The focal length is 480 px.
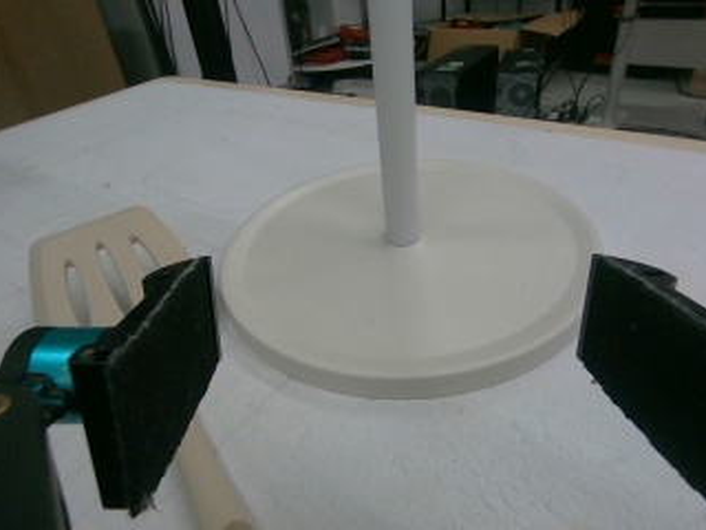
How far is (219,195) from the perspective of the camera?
37.2cm

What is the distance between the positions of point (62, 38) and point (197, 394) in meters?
2.12

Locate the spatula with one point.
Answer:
[102,272]

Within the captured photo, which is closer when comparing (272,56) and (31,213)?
(31,213)

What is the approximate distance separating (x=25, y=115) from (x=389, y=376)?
2018mm

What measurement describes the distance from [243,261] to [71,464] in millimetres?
126

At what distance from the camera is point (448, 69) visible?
1689mm

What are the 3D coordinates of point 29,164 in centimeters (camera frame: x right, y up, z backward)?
(-33.2, 10.3, -48.6)

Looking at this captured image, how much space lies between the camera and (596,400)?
0.18 meters

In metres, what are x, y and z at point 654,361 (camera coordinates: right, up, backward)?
(0.048, -0.015, -0.077)

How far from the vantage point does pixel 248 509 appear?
165 millimetres

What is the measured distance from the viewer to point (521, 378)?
0.20 meters

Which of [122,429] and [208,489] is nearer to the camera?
[122,429]

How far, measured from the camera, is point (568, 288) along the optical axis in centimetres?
22.0

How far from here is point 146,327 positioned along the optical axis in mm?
70

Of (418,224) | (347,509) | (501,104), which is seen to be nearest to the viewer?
(347,509)

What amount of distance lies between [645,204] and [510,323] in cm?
15.2

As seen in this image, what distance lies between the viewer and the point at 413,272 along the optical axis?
0.24m
